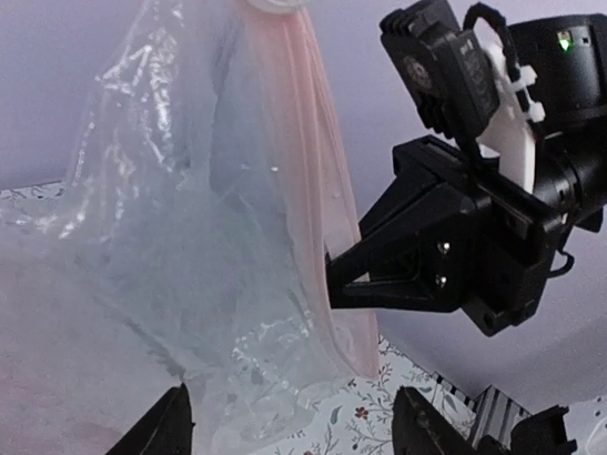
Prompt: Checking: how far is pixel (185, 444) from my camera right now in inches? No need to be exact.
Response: 3

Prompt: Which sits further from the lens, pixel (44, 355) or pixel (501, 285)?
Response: pixel (44, 355)

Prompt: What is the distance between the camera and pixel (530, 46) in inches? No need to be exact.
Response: 6

